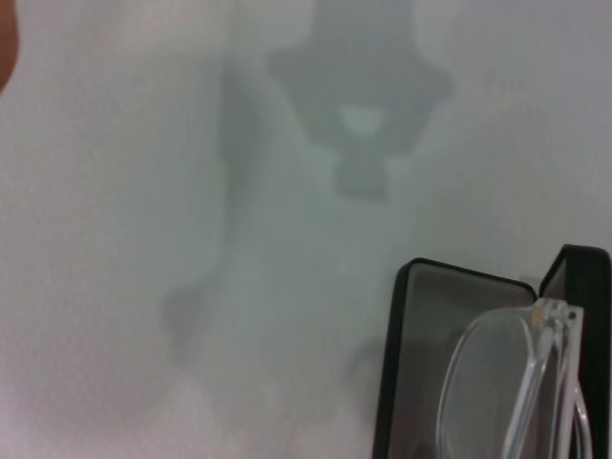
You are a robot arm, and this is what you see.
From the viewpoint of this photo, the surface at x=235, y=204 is 0.267 m away.
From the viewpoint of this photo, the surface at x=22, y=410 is 0.224 m away.
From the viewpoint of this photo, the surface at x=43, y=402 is 0.226 m away.
